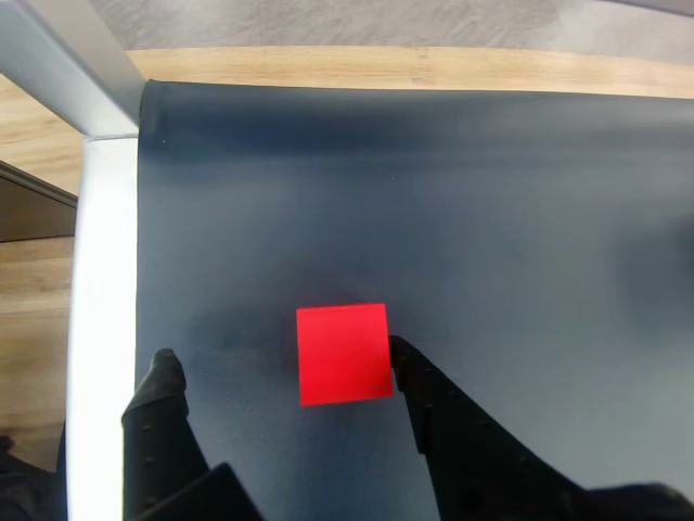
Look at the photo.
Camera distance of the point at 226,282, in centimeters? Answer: About 14.8 cm from the camera.
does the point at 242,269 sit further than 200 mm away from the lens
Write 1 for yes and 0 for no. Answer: 0
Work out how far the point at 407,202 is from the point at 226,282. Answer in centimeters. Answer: They're about 11.5 cm apart.
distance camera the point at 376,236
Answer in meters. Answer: 0.157 m or so.
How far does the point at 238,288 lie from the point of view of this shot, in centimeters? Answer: 14.8 cm from the camera.
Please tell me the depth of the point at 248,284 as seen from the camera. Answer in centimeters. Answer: Somewhere near 14.8 cm.
